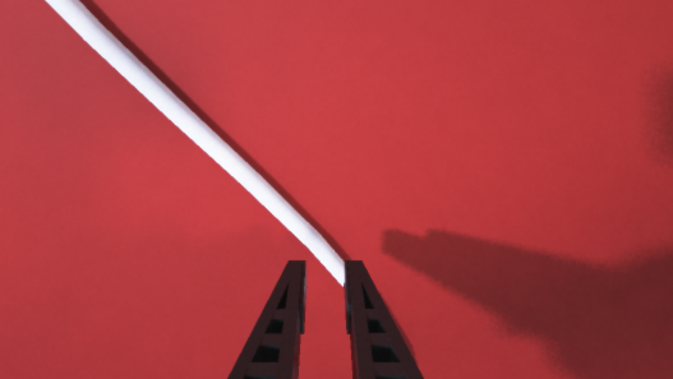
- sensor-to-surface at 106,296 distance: 163 mm
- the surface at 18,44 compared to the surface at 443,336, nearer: The surface at 18,44
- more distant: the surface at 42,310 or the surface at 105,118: The surface at 42,310
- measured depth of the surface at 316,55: 120 mm
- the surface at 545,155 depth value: 135 mm
